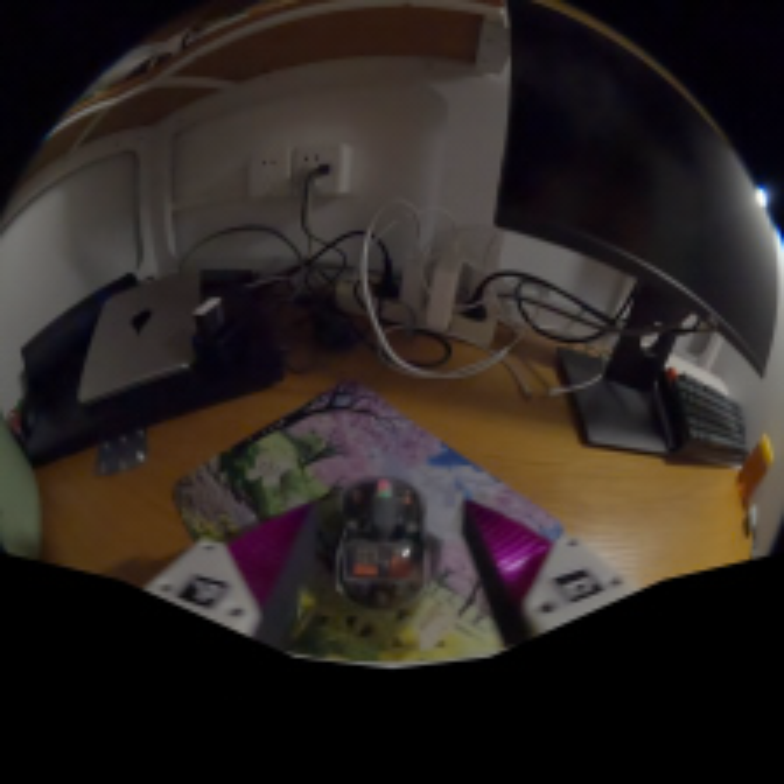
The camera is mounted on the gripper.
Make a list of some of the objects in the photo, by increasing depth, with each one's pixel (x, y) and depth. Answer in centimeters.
- transparent computer mouse: [383, 551], 15.8 cm
- colorful mouse pad: [344, 435], 26.9 cm
- white wall socket: [337, 159], 35.7 cm
- white wall socket: [271, 169], 37.2 cm
- black cable: [390, 285], 41.0 cm

